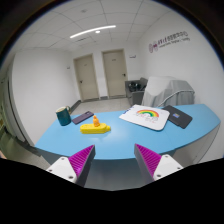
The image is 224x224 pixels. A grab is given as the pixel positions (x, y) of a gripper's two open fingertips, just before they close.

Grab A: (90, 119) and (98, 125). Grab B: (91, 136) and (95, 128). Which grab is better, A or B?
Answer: A

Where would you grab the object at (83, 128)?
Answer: [[91, 120], [102, 121]]

